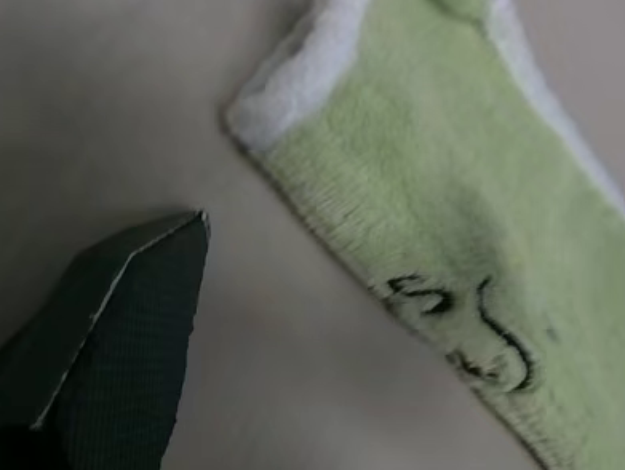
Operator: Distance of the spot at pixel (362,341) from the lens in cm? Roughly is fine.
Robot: Estimated at 12 cm.
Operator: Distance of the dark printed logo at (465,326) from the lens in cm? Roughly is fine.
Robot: Estimated at 13 cm.
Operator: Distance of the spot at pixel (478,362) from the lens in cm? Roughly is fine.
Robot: Estimated at 14 cm.
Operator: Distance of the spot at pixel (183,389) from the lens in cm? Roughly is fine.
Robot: Estimated at 9 cm.
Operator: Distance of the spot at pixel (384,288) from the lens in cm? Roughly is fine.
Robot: Estimated at 12 cm.
